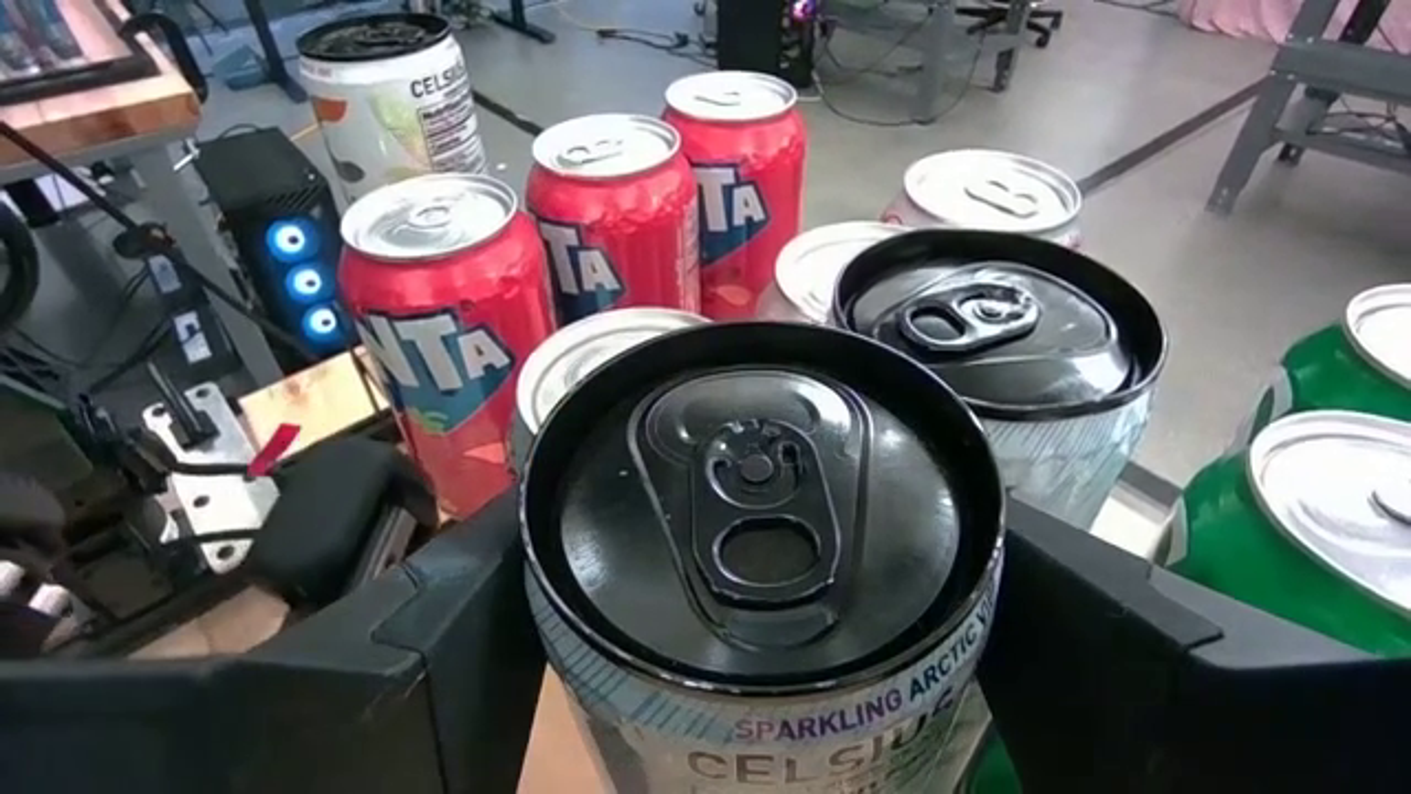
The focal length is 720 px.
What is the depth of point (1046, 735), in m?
0.080
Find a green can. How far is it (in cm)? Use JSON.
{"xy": [1345, 367], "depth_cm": 16.8}
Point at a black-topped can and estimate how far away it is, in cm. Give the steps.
Position in the image: (761, 499)
Edges: (528, 558), (999, 558)
Size in the image = 999 - 528 = 471 px
Real size ≈ 5.0 cm
Depth = focal length × real size / size in the image = 720 × 5.0 / 471 = 7.6 cm
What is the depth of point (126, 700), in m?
0.034
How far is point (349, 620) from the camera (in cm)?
6.4
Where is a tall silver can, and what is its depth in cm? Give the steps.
Position in the image: (973, 188)
Edges: (904, 182), (1081, 204)
Size in the image = √((1081 - 904)² + (204 - 182)²) = 178 px
Real size ≈ 5.4 cm
Depth = focal length × real size / size in the image = 720 × 5.4 / 178 = 21.8 cm
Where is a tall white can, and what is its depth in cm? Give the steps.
Position in the image: (384, 76)
Edges: (319, 116), (467, 84)
Size in the image = √((467 - 319)² + (116 - 84)²) = 151 px
Real size ≈ 5.3 cm
Depth = focal length × real size / size in the image = 720 × 5.3 / 151 = 25.3 cm
